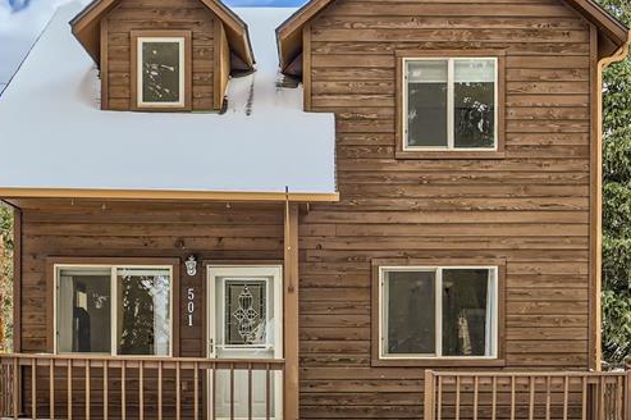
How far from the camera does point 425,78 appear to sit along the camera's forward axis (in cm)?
1312

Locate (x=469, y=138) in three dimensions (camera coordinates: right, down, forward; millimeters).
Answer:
(2144, -987, 13040)

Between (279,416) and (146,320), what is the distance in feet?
7.36

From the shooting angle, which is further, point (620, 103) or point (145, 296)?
point (620, 103)

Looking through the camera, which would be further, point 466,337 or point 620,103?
point 620,103

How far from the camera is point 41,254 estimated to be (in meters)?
12.6

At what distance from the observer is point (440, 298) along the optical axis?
12.7 metres

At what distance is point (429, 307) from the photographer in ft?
41.7

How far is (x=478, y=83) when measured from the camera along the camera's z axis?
13.1 metres

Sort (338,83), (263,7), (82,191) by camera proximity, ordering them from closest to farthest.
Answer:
(82,191)
(338,83)
(263,7)

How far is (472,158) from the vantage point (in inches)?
509

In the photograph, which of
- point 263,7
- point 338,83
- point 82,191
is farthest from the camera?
point 263,7

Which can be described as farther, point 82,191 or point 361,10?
point 361,10

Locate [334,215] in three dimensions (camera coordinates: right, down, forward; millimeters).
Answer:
(265, 82, 12801)

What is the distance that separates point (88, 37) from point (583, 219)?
7.39 meters

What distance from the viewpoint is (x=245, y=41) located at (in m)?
13.4

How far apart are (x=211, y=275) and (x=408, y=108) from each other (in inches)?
142

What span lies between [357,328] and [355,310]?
25 cm

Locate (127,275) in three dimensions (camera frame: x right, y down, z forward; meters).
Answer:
(-2.56, 0.90, 12.67)

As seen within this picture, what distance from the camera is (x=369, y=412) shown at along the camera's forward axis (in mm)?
12583

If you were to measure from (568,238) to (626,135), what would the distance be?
815 cm

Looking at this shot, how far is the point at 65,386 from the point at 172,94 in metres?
4.30

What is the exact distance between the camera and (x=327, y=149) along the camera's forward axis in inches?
474
